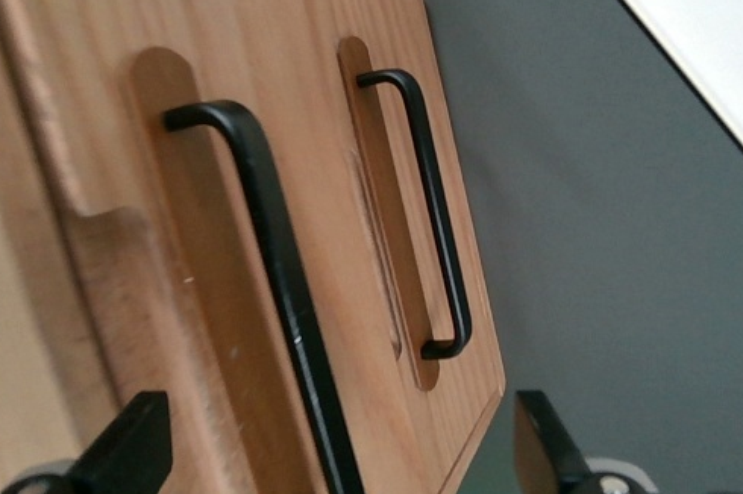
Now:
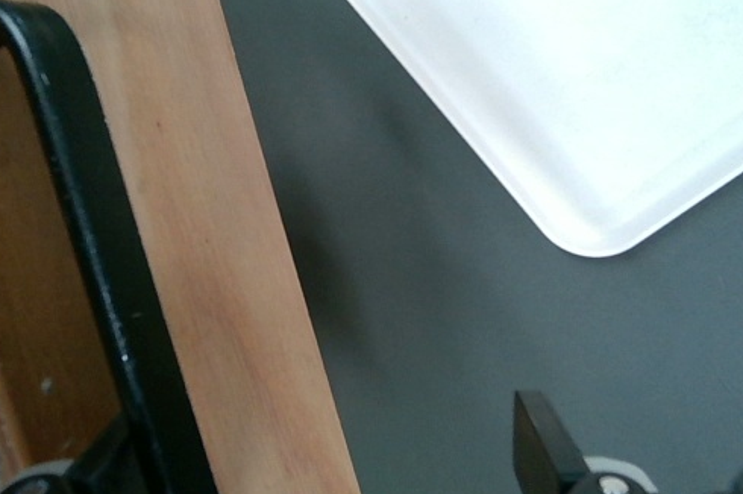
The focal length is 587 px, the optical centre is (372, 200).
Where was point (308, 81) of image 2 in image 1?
[527, 41]
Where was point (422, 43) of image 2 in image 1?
[668, 7]
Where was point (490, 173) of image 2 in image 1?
[726, 141]
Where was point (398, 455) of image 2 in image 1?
[580, 408]
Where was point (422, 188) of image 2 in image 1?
[645, 153]
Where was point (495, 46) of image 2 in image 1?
out of view
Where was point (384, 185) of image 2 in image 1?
[602, 149]
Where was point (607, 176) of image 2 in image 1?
out of view
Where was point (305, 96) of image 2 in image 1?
[521, 56]
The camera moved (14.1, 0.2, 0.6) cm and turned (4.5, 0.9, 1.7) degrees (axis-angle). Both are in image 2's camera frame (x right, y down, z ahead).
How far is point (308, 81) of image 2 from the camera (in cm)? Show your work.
Same point in image 1: (527, 41)
Lens distortion: small
Without the rotation = (527, 41) rotated by (-4.5, -0.9, -1.7) degrees = (510, 86)
Disparity in x = 510 − 308 = 202 px
Pixels from centre = 510 − 372 = 138 px
Depth = (focal length × move right − pixels from centre × move ahead) / disparity = (587 × 14.1 − 138 × 0.6) / 202 = (8276.7 − 82.8) / 202 = 8193.9 / 202 = 40.6 cm
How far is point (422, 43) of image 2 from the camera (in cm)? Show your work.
Same point in image 1: (668, 7)
Lens distortion: small
Without the rotation = (668, 7) rotated by (-4.5, -0.9, -1.7) degrees = (645, 50)
Disparity in x = 645 − 422 = 223 px
Pixels from centre = 645 − 372 = 273 px
Depth = (focal length × move right − pixels from centre × move ahead) / disparity = (587 × 14.1 − 273 × 0.6) / 223 = (8276.7 − 163.8) / 223 = 8112.9 / 223 = 36.4 cm
